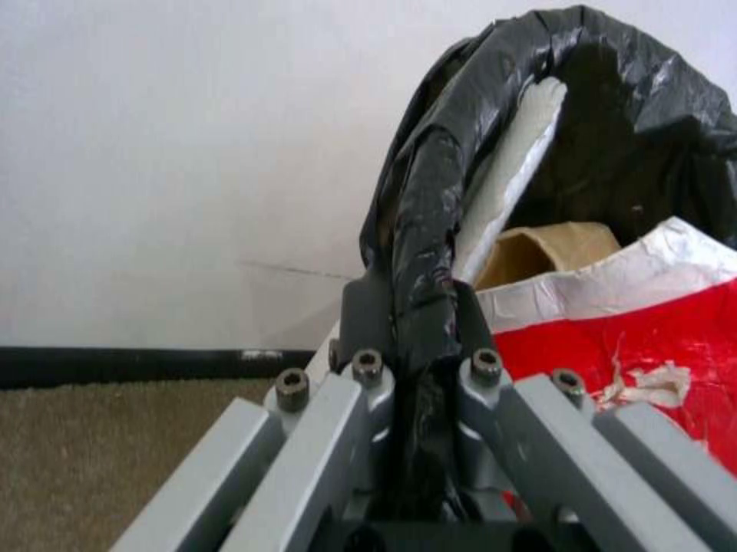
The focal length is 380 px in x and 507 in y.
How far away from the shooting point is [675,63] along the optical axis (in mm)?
148

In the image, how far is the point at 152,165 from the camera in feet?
0.845

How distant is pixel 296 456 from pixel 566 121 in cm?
15.1

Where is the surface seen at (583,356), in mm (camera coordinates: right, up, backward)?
(76, -21, -130)

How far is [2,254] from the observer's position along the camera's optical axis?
10.78 inches

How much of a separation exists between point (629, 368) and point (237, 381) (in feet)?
1.511

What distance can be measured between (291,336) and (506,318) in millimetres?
379

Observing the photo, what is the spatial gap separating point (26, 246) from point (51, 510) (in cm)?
20.7

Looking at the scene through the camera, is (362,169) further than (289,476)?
Yes

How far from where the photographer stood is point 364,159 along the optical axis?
30.7 cm

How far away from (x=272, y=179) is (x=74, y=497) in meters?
0.316

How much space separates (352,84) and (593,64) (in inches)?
6.08

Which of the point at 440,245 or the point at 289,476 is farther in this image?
the point at 440,245

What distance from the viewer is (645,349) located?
0.407ft

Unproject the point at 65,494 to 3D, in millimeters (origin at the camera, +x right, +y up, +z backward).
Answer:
(-296, -161, -362)

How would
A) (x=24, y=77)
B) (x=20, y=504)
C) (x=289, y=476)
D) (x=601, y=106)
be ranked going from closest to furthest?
1. (x=289, y=476)
2. (x=601, y=106)
3. (x=24, y=77)
4. (x=20, y=504)

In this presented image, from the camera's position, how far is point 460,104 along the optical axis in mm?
113

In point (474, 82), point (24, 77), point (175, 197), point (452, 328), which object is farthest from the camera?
point (175, 197)

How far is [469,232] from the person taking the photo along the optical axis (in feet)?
0.419

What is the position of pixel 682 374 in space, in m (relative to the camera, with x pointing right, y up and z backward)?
(0.106, -0.025, -0.124)

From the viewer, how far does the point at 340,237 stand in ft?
1.214

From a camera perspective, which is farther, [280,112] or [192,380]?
[192,380]

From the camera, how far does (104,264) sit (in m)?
0.308
